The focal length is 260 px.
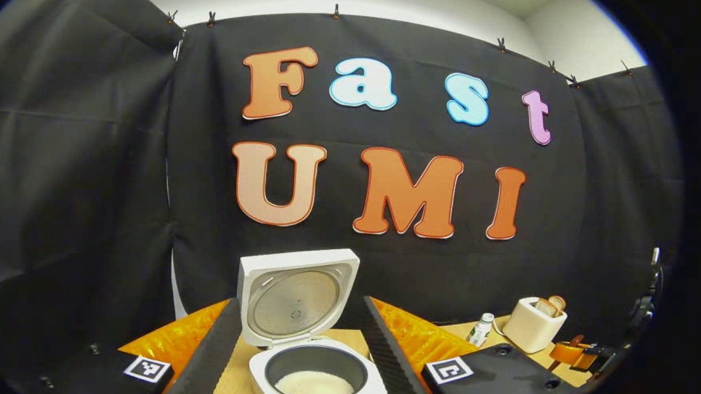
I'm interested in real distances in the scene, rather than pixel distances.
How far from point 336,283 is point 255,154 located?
1.867 feet

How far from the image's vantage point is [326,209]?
2.722 ft

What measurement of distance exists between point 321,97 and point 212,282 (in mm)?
888

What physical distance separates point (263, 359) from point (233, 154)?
0.73 meters

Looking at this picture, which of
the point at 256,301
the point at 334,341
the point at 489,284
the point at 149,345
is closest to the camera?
the point at 149,345

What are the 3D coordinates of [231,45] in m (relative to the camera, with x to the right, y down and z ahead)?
(-0.433, -0.695, 0.767)

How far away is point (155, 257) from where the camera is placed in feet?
2.24

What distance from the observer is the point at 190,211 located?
806 mm

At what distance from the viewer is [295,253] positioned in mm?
422

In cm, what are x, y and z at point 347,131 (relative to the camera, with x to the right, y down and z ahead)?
(-0.5, -24.2, 81.8)

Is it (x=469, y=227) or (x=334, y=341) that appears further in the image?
(x=469, y=227)

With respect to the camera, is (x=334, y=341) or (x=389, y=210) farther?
(x=389, y=210)

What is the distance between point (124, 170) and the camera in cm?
55.1

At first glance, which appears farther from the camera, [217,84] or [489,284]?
[489,284]

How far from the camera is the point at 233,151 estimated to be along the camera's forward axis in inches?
31.73

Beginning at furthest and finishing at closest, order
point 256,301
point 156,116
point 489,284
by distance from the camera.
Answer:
point 489,284, point 156,116, point 256,301

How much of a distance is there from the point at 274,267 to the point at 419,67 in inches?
35.22

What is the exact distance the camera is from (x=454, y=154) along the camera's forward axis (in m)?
0.84

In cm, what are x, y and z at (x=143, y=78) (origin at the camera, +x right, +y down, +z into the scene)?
(-68.2, -48.0, 57.4)

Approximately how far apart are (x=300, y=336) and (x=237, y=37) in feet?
3.83

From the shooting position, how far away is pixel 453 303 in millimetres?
873

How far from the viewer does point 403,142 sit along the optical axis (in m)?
0.83

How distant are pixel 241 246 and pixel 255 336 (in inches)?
19.81
